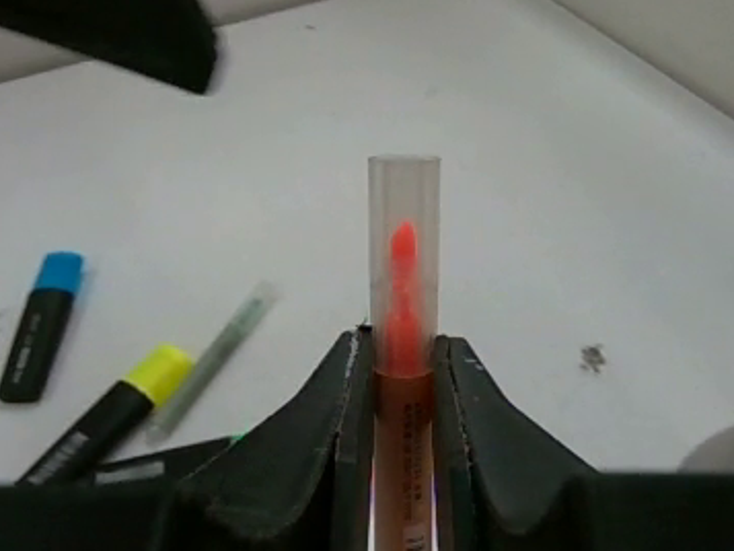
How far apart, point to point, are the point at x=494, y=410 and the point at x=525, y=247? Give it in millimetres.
Around 446mm.
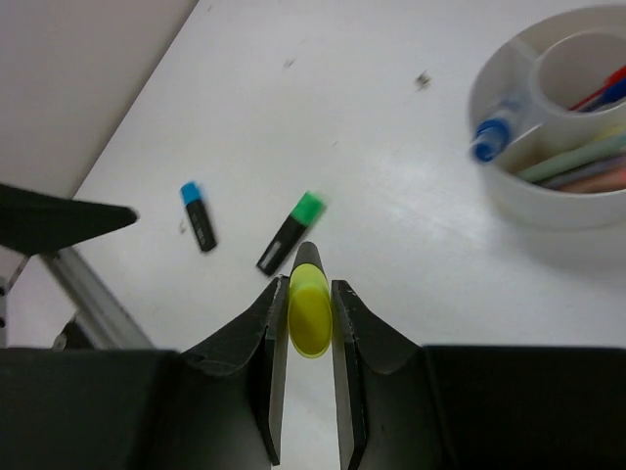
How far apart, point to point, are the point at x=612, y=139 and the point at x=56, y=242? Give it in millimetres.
Around 348mm.
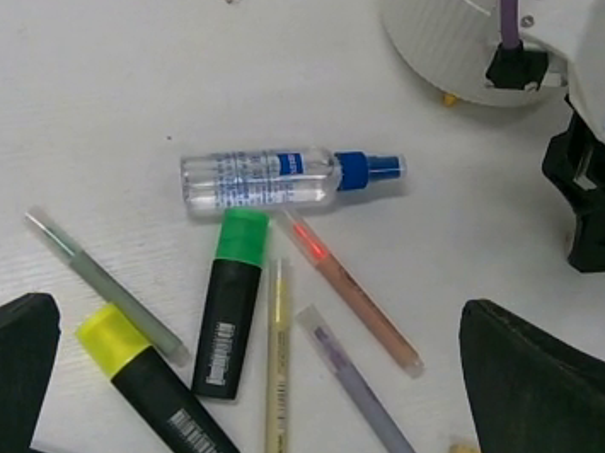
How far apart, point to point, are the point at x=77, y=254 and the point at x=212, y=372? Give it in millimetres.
Around 99mm.
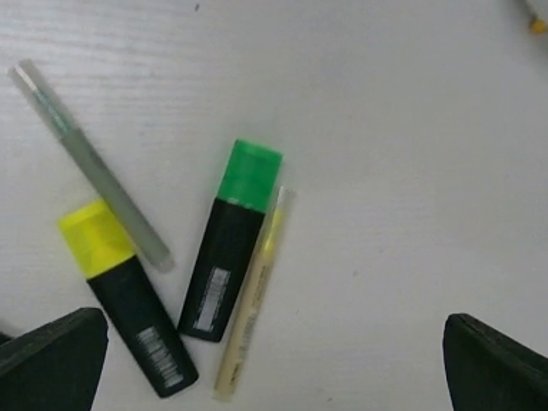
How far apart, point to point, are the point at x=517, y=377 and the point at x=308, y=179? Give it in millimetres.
Around 217mm.
